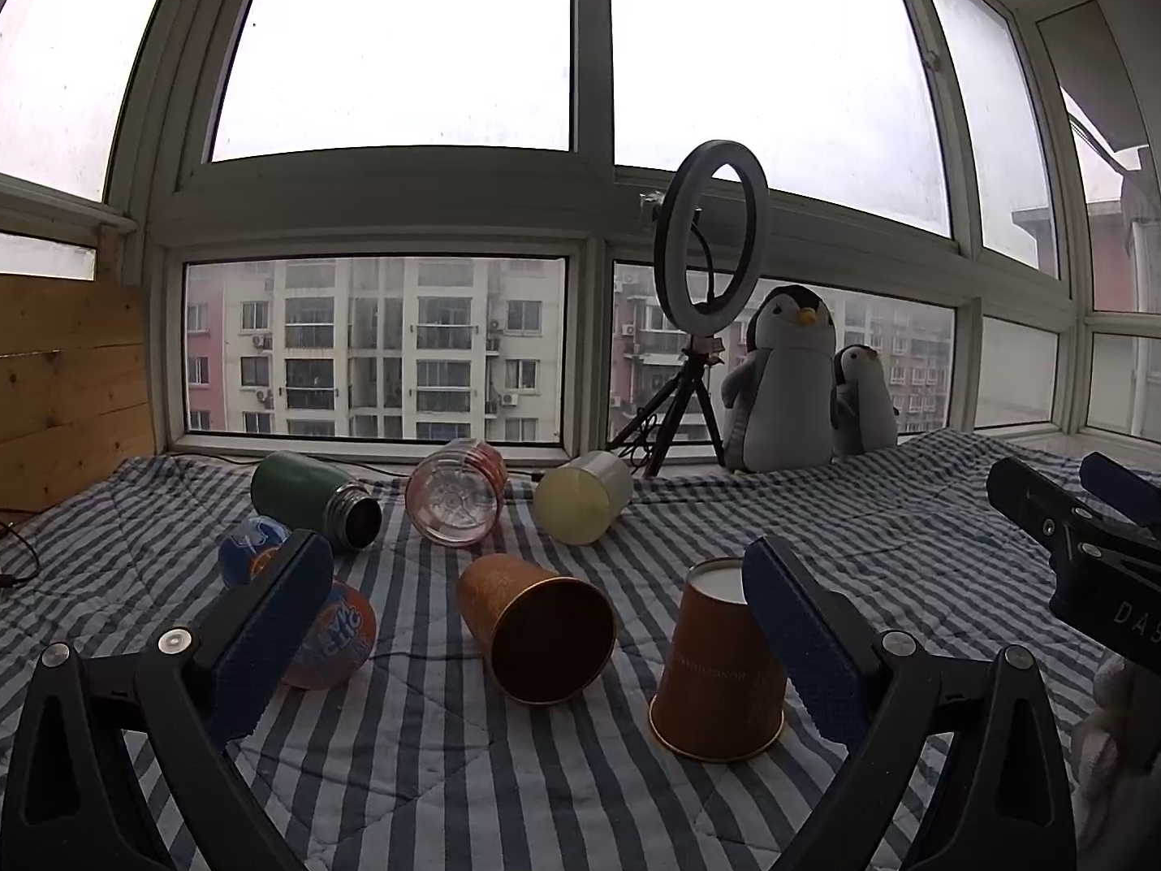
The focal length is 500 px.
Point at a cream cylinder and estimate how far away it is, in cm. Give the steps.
Location: (578, 498)
Opposite edges: (554, 470), (612, 520)
Size in pixels = √((612 - 554)² + (520 - 470)²) = 77 px
Physical size ≈ 6.9 cm
Distance from the camera = focal length · physical size / size in pixels = 500 · 6.9 / 77 = 44.8 cm
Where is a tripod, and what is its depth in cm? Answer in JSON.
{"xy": [687, 380], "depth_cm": 65.6}
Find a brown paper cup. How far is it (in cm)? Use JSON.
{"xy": [542, 626], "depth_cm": 25.8}
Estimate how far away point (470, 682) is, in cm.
24.0
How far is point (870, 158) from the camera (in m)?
0.787
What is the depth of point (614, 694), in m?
0.230
